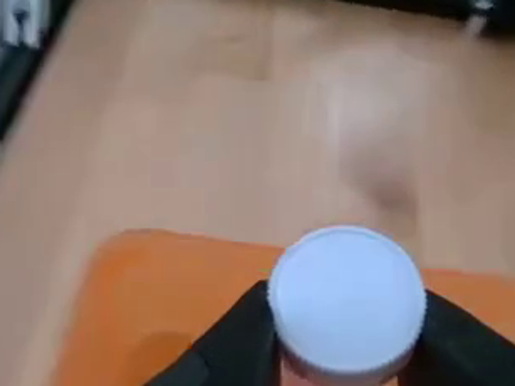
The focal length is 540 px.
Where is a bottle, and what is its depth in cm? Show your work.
Position in the image: (346, 297)
Opposite edges: (279, 340), (423, 316)
Size in pixels = sqrt((423 - 279)**2 + (340 - 316)**2) = 146 px
Physical size ~ 2.3 cm
Depth = focal length * physical size / size in pixels = 540 * 2.3 / 146 = 8.5 cm
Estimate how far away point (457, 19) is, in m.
0.443
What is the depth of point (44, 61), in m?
0.345
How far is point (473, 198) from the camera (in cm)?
32.3
